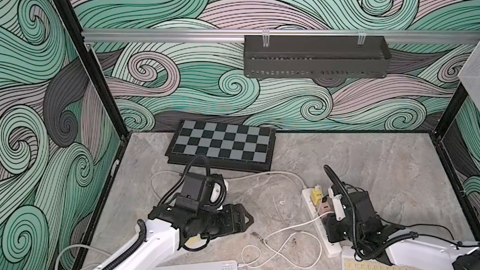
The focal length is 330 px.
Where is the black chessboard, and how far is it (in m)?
(224, 143), 1.157 m
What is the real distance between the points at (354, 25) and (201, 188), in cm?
66.0
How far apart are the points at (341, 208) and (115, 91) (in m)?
0.890
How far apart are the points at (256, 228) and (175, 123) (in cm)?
51.2
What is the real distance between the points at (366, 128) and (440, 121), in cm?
26.8
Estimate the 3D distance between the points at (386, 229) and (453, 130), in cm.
70.3
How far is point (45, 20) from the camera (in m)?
0.856
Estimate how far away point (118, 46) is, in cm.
101.9
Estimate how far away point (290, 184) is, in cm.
108.6
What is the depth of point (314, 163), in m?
1.157
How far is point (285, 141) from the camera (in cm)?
121.9
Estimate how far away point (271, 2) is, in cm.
91.0
